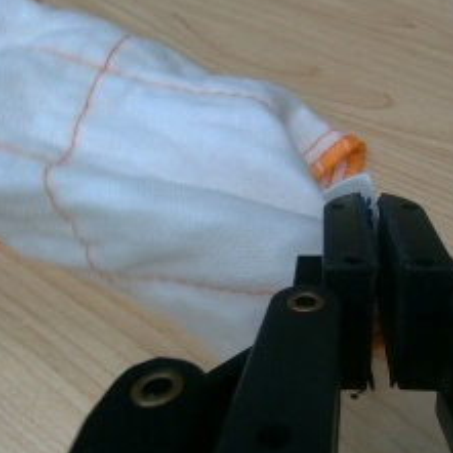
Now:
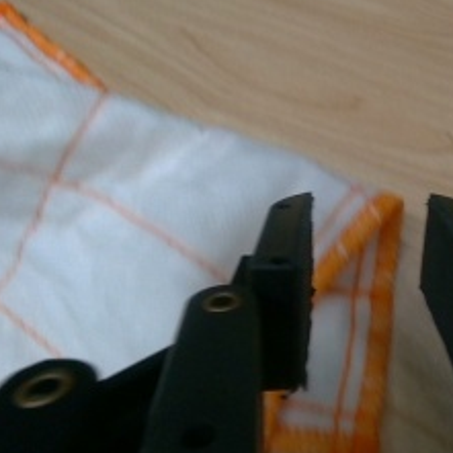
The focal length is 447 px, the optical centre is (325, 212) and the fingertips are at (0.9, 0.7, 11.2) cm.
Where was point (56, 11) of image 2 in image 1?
out of view
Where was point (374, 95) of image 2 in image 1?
[329, 66]
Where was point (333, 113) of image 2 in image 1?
[295, 78]
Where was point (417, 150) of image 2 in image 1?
[361, 106]
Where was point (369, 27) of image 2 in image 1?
[329, 17]
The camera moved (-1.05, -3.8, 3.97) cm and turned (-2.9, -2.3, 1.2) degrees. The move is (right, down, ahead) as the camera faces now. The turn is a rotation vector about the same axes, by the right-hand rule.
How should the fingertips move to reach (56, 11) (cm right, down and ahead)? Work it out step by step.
In image 1: out of view, so can't triangulate
Depth ~ 22.6 cm
Right of the camera ~ -13.7 cm
Down from the camera ~ -10.3 cm
Offset = (right, down, depth) - fingertips = (-13.7, -10.3, 22.6) - (0.9, 0.7, 11.2) = (-14.6, -11.0, 11.4) cm
Is that point where the fingertips would close? no
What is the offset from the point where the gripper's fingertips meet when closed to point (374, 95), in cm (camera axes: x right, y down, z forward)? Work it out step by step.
In image 1: (329, 66)
Lens distortion: small
With the camera's turn undone = (329, 66) rotated by (2.9, 2.3, -1.2) degrees = (344, 40)
Disparity in y = 40 - 95 = -55 px
Pixels from centre = 40 - 212 = -172 px
Depth = (focal length * move down - pixels from centre * move ahead) / disparity = (447 * (-3.8) - (-172) * 3.97) / (-55) = (-1698.6 - (-682.84)) / (-55) = -1015.76 / (-55) = 18.5 cm
Right of the camera = (x - centre x) * depth / focal length = (374 - 325) * 18.5 / 447 = 2.0 cm
Down from the camera = (y - centre y) * depth / focal length = (95 - 212) * 18.5 / 447 = -4.8 cm
Offset = (right, down, depth) - fingertips = (2.0, -4.8, 18.5) - (0.9, 0.7, 11.2) = (1.1, -5.5, 7.3) cm
Is that point where the fingertips would close? no
